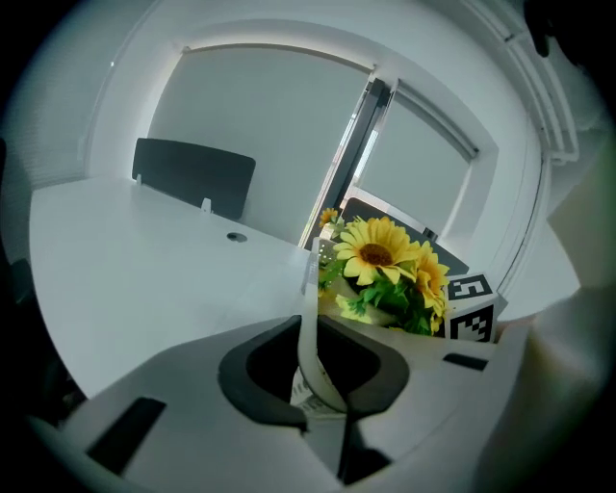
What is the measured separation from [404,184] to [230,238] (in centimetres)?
85.4

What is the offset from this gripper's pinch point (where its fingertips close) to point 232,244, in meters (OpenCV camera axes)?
(-0.221, -0.058, 0.284)

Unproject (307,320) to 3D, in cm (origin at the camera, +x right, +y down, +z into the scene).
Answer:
(0.1, 5.4, 9.9)

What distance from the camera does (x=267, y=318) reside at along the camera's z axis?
22.9 centimetres

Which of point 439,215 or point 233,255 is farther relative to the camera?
point 439,215

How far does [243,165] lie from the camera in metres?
0.455

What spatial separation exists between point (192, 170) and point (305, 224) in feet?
1.800

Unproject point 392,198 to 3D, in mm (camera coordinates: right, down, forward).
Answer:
(457, -250, 694)

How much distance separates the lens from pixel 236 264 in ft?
1.065

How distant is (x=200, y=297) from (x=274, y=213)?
539 mm

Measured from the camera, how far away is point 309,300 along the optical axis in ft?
0.366

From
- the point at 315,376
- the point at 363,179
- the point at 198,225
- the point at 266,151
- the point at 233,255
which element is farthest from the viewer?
the point at 363,179

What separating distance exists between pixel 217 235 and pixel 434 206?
1.096m

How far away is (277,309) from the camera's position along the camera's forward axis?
0.255 m

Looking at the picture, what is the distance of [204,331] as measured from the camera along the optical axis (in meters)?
0.159

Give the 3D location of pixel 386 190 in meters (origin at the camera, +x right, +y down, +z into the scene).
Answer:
(0.417, -0.290, 0.680)

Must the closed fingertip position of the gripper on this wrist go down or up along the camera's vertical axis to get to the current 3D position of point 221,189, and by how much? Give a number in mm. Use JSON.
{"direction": "up", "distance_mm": 267}

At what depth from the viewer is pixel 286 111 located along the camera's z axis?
52.1 centimetres

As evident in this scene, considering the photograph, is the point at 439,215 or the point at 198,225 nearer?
the point at 198,225

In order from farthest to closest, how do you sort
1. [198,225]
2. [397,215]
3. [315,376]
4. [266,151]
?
[397,215], [266,151], [198,225], [315,376]

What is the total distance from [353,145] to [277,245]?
0.637 meters

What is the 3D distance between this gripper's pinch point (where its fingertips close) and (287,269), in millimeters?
292

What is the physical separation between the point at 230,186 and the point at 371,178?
0.644 metres

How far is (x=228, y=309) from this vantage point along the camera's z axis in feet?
0.692

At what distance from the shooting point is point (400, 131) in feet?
1.848

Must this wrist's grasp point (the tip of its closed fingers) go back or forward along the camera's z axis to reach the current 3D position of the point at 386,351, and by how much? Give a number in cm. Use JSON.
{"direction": "back", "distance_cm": 5.4}

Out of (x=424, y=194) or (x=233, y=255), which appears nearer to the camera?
(x=233, y=255)
